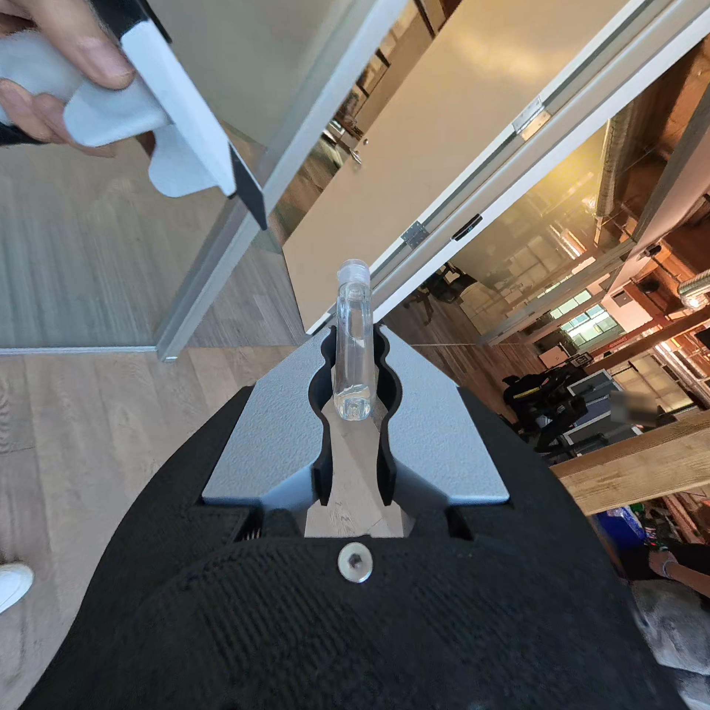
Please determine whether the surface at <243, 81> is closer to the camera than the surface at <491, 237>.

yes

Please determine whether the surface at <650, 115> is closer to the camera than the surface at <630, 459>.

no

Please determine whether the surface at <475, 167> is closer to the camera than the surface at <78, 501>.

no

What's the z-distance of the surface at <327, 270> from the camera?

Around 1.96 m.

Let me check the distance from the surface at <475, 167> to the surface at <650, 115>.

Approximately 3.81 m.

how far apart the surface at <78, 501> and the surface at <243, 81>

1.17 m or so.

